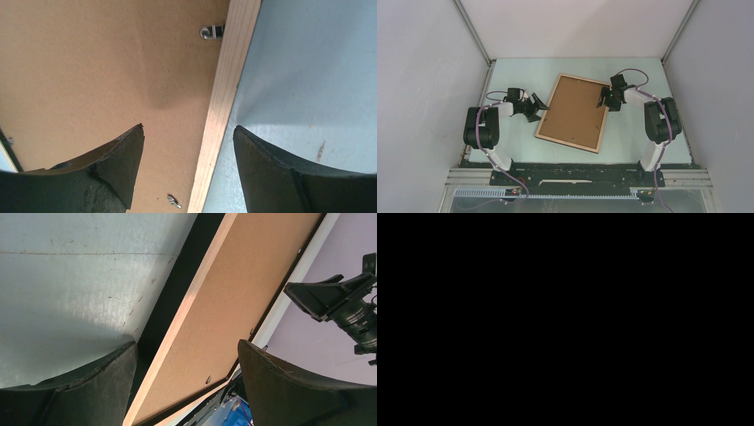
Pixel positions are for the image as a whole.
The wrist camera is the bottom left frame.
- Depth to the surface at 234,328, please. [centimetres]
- About 31.2 cm
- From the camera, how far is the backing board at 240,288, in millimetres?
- About 244 mm
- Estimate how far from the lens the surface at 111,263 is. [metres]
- About 0.103 m
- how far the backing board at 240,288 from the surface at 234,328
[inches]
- About 3.4 in
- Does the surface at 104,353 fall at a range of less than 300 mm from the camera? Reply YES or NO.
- YES
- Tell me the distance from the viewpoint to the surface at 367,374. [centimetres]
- About 68.9 cm
